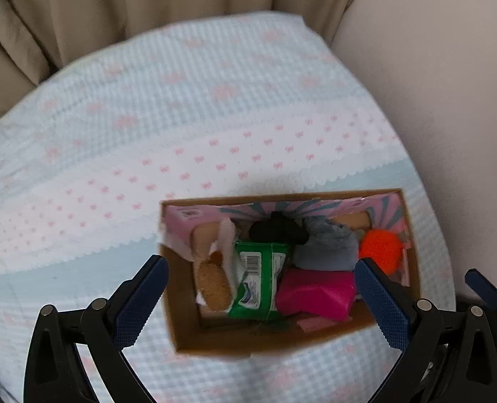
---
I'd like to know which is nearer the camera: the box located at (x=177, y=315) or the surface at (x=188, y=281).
box located at (x=177, y=315)
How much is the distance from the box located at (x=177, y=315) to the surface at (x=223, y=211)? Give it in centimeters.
13.3
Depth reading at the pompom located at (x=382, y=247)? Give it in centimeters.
26.2
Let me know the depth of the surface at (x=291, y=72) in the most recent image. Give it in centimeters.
39.8
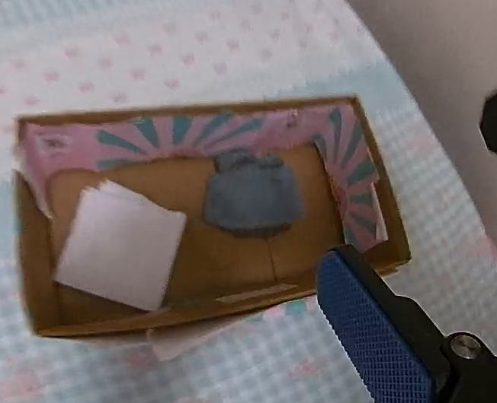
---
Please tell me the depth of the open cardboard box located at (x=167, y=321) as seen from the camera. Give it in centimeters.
34.9
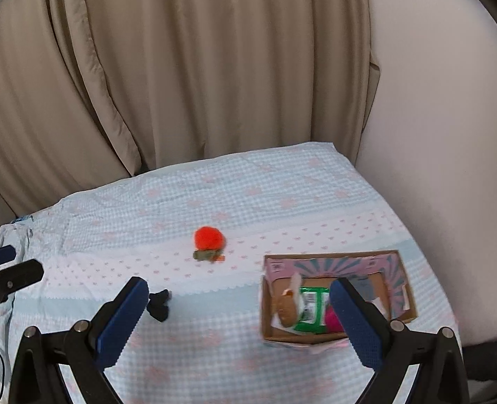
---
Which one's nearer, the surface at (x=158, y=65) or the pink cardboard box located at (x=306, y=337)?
pink cardboard box located at (x=306, y=337)
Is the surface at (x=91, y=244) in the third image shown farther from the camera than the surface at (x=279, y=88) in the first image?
Yes.
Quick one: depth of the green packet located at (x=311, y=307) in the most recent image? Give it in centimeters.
38.5
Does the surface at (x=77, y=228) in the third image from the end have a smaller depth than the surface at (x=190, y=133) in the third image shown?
Yes.
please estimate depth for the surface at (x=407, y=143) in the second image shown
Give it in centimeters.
56.3
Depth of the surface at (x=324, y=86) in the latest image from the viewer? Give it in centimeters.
80.8
